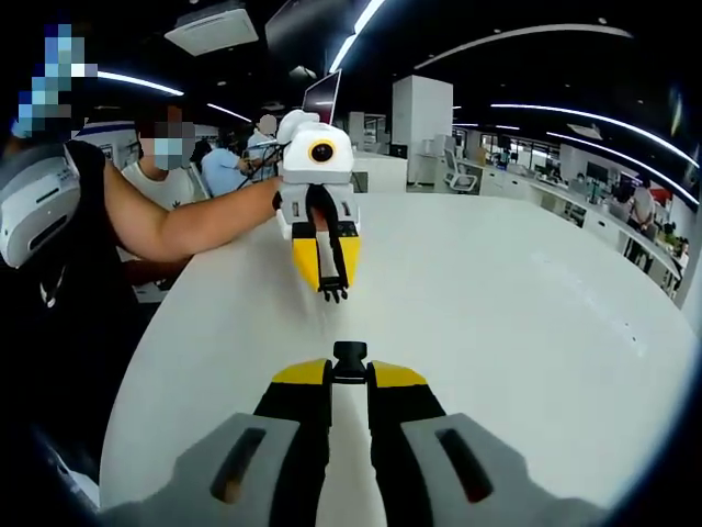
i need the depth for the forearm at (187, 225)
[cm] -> 30.7 cm
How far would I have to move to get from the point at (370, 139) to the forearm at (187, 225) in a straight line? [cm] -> 548.3 cm
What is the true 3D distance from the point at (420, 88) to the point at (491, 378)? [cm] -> 508.8 cm
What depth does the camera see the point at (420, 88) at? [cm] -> 353.4 cm
